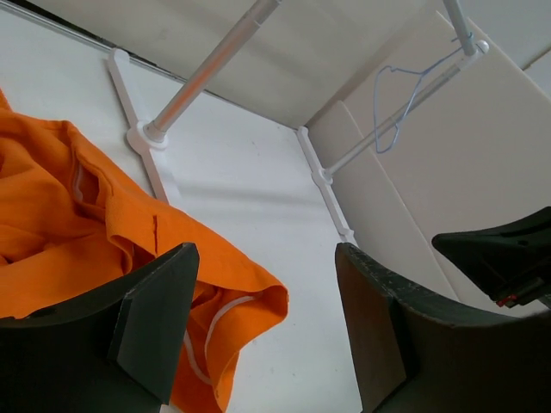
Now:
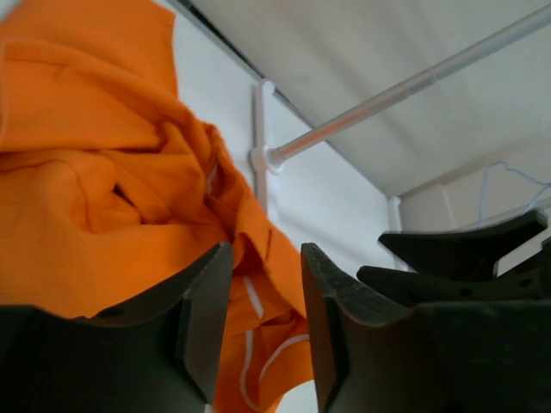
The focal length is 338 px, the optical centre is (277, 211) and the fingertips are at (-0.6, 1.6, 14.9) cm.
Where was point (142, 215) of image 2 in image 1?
[3, 253]
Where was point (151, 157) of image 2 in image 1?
out of view
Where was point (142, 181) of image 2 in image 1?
out of view
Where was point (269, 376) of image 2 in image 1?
[210, 350]
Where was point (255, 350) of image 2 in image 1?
[192, 333]
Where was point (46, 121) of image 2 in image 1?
out of view
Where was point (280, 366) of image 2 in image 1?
[217, 338]
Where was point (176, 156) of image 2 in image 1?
[18, 175]
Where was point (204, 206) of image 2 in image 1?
[78, 216]
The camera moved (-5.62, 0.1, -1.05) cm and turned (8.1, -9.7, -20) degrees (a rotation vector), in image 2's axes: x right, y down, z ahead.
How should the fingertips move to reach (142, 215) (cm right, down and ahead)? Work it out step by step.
Match in image 1: (3, 253)
Lens distortion: small
With the camera's turn undone = (3, 253) rotated by (-8.1, 9.7, 20) degrees = (79, 216)
Disparity in x = 79 - 142 = -63 px
Pixels from centre = 79 - 277 = -198 px
Depth = (focal length * move right - pixels from centre * move ahead) / disparity = (338 * (-5.62) - (-198) * (-1.05)) / (-63) = (-1899.56 - 207.9) / (-63) = -2107.46 / (-63) = 33.5 cm
Right of the camera = (x - centre x) * depth / focal length = (142 - 277) * 33.5 / 338 = -13.4 cm
Down from the camera = (y - centre y) * depth / focal length = (215 - 211) * 33.5 / 338 = 0.4 cm
From the fingertips = (right, down, depth) - fingertips = (-13.4, 0.4, 33.5) - (-0.6, 1.6, 14.9) = (-12.8, -1.2, 18.6) cm
Between the fingers? no
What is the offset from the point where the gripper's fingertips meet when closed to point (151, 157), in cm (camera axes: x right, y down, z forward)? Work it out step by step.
Match in image 1: out of view, so can't triangulate
Depth by eye ≈ 33.1 cm
Right of the camera ≈ -12.5 cm
Down from the camera ≈ -5.3 cm
From the fingertips = (right, down, depth) - fingertips = (-12.5, -5.3, 33.1) - (-0.6, 1.6, 14.9) = (-11.9, -6.9, 18.2) cm
Between the fingers? no
